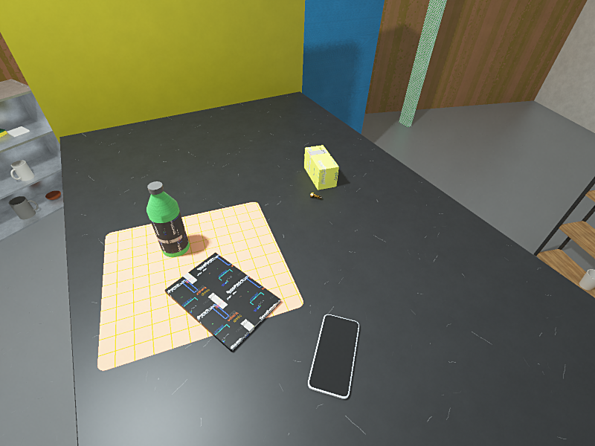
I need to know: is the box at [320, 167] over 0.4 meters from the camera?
yep
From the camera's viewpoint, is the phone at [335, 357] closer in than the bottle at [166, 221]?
yep
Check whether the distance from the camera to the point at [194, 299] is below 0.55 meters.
nope
